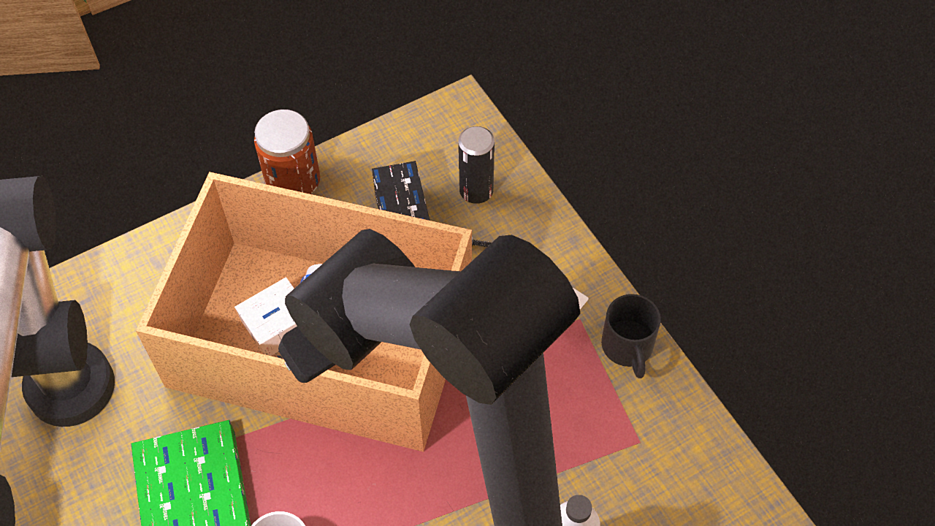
The jar located at <287, 151> and the mug located at <630, 326>: distance? A rough figure will do. Tell me briefly. Answer: Roughly 0.6 m in a straight line.
Any idea how far the can located at <476, 164> is from the box located at <267, 316>? A rough figure will do. Tell me briefly. Answer: Roughly 0.4 m.
which one is more distant the spot at pixel <99, 396> or the spot at pixel <354, 93>
Answer in a sentence. Answer: I'd go with the spot at pixel <354, 93>.
Camera-wise, the spot at pixel <635, 85> or the can located at <476, 164>, which is closer? Tell me briefly. Answer: Going with the can located at <476, 164>.
The box located at <267, 316> is how far from the camera? A rough figure will do. Tell me briefly. Answer: 1.6 m or so.
Distance from the spot at pixel <635, 85> to the spot at pixel <564, 313>? A rough figure will do. Answer in a sentence. Answer: They're about 2.2 m apart.
How far does the camera sit from the jar located at <287, 151>? A rough figure will do. Tell me briefly. Answer: Around 1.8 m.
Between the spot at pixel <186, 276> and the spot at pixel <185, 196>, what's closest to the camera? Tell me briefly. Answer: The spot at pixel <186, 276>, I think.
